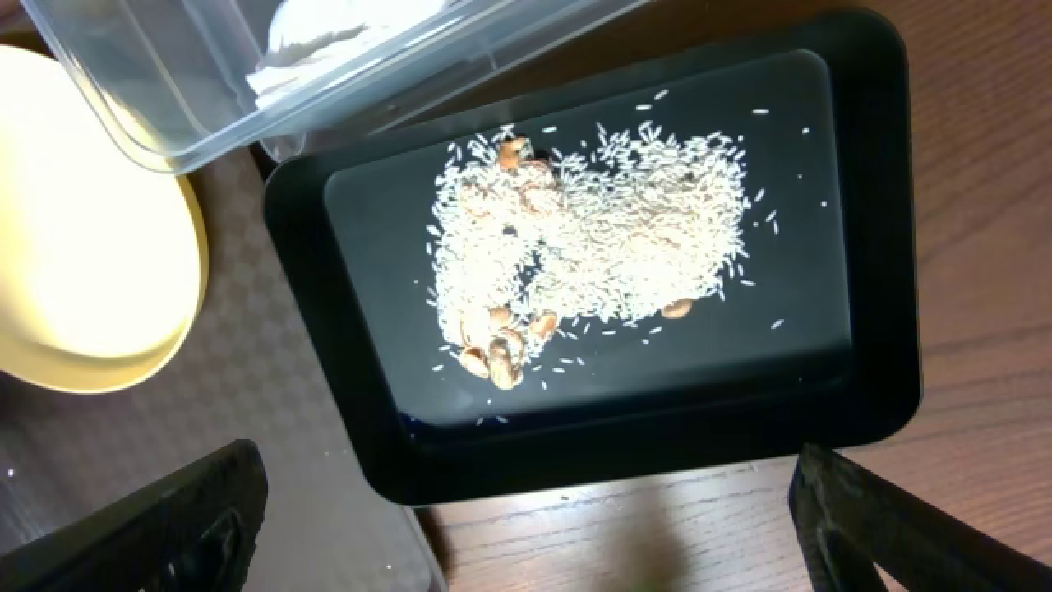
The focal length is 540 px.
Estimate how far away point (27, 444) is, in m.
0.35
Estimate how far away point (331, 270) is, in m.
0.28
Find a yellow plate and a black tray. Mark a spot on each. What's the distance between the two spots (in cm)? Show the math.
Yellow plate: at (104, 247), depth ≈ 30.1 cm
Black tray: at (747, 388), depth ≈ 28.5 cm
Gap across the image ≈ 36.7 cm
Depth gap = 30.1 − 28.5 = 1.6 cm
Total distance = √(gap across the image² + depth gap²) = √(36.7² + 1.6²) = 36.7 cm
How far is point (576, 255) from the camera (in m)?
0.27
